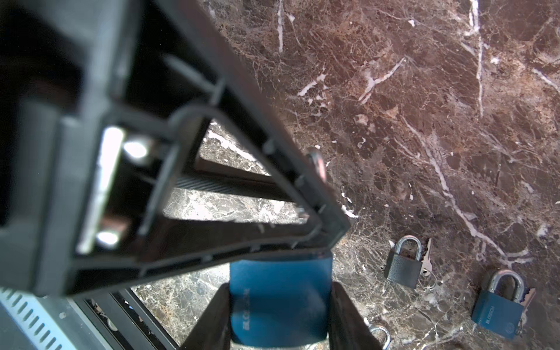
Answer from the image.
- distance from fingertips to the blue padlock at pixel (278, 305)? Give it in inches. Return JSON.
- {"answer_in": 0.6}
